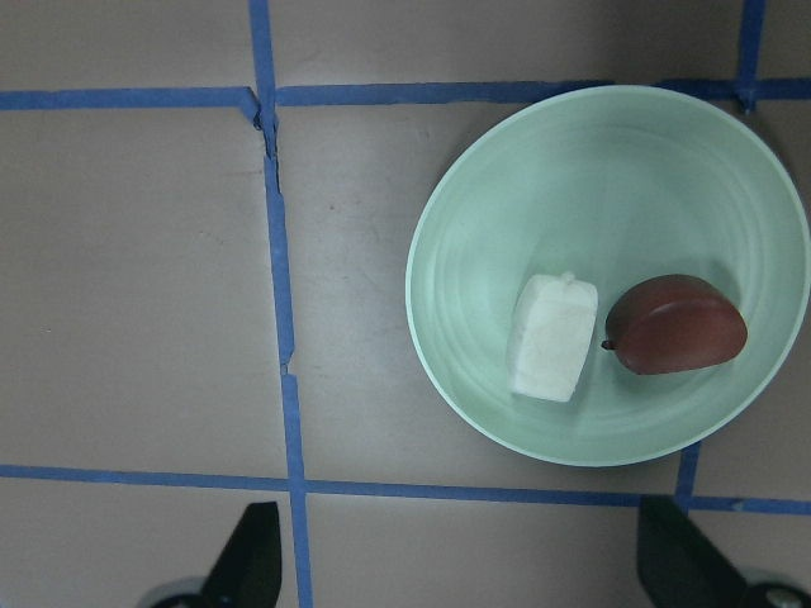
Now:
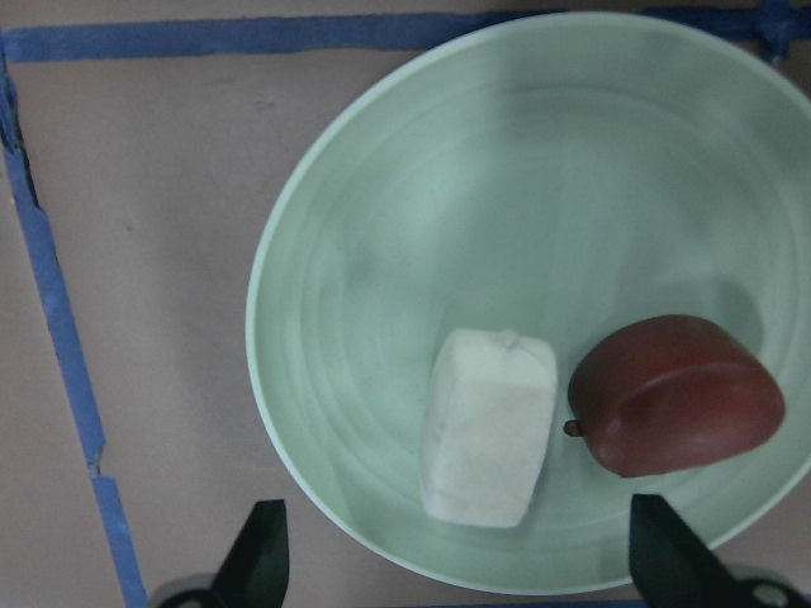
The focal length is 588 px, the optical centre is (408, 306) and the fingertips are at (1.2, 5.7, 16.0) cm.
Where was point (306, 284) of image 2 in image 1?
[440, 246]
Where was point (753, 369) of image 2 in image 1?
[726, 306]
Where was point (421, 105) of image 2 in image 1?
[522, 136]
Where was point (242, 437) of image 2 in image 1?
[385, 351]
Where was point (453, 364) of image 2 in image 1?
[532, 290]
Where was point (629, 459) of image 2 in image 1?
[643, 362]
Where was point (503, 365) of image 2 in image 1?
[564, 292]
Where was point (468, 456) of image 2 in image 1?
[540, 349]
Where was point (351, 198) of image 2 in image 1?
[473, 192]
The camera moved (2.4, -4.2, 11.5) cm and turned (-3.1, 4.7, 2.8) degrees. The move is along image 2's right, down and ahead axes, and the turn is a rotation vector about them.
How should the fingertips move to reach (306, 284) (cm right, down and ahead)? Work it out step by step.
In image 1: (440, 246)
Lens distortion: small
Without the rotation = (440, 246) rotated by (3.1, -4.7, -2.8) degrees = (388, 213)
Parallax in x = 388 - 306 = 82 px
Pixels from centre = 388 - 408 = -20 px
Depth = (focal length * move right - pixels from centre * move ahead) / parallax = (588 * 2.4 - (-20) * 11.5) / 82 = (1411.2 - (-230)) / 82 = 1641.2 / 82 = 20.0 cm
Right of the camera = (x - centre x) * depth / focal length = (306 - 408) * 20.0 / 588 = -3.5 cm
Down from the camera = (y - centre y) * depth / focal length = (284 - 306) * 20.0 / 588 = -0.7 cm
Offset = (right, down, depth) - fingertips = (-3.5, -0.7, 20.0) - (1.2, 5.7, 16.0) = (-4.7, -6.4, 4.0) cm
Between the fingers? no
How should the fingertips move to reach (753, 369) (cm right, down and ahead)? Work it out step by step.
In image 1: (726, 306)
Lens distortion: small
Without the rotation = (726, 306) rotated by (3.1, -4.7, -2.8) degrees = (666, 261)
Parallax in y = 261 - 369 = -108 px
Pixels from centre = 261 - 306 = -45 px
Depth = (focal length * move down - pixels from centre * move ahead) / parallax = (588 * (-4.2) - (-45) * 11.5) / (-108) = (-2469.6 - (-517.5)) / (-108) = -1952.1 / (-108) = 18.1 cm
Right of the camera = (x - centre x) * depth / focal length = (753 - 408) * 18.1 / 588 = 10.6 cm
Down from the camera = (y - centre y) * depth / focal length = (369 - 306) * 18.1 / 588 = 1.9 cm
Offset = (right, down, depth) - fingertips = (10.6, 1.9, 18.1) - (1.2, 5.7, 16.0) = (9.4, -3.8, 2.1) cm
Between the fingers? no
